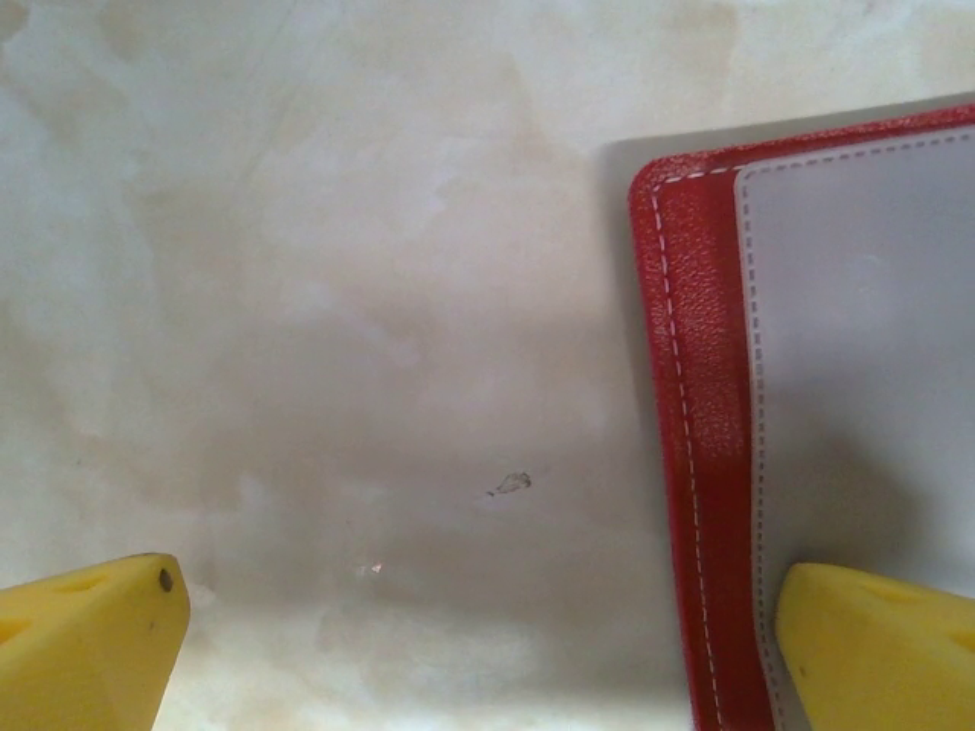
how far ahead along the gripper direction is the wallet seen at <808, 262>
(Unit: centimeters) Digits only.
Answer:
1.6
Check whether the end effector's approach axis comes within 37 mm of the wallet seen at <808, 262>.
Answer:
nope
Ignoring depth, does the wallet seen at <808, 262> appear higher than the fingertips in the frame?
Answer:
yep
